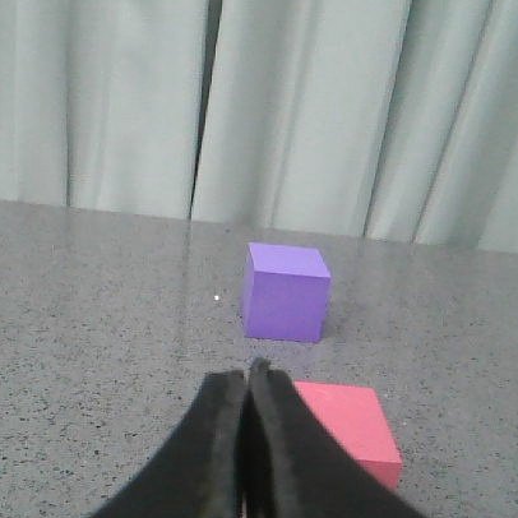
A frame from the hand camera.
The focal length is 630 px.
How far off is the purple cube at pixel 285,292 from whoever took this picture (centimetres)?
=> 49 cm
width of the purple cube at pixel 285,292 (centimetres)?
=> 7 cm
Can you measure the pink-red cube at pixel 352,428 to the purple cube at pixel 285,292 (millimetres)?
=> 186 mm
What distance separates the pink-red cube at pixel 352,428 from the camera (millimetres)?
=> 319 mm
